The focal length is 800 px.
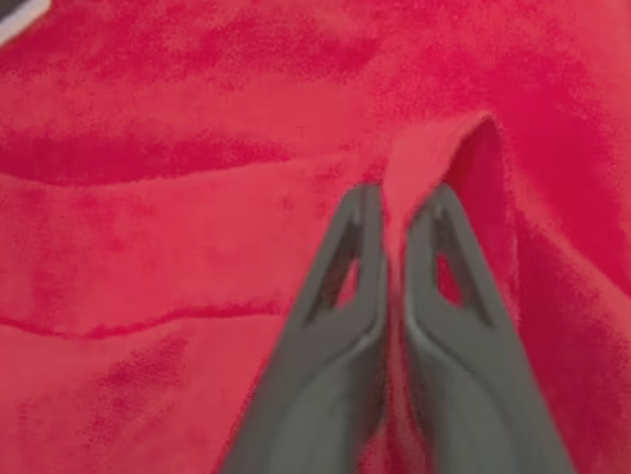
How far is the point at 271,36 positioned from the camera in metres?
0.144

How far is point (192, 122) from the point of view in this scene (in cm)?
13.9

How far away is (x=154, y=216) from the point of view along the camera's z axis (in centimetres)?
13.2

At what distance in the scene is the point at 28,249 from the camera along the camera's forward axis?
132 mm

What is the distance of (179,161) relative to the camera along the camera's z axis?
137mm

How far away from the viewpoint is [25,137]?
139 millimetres

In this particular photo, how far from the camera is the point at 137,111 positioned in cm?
14.0
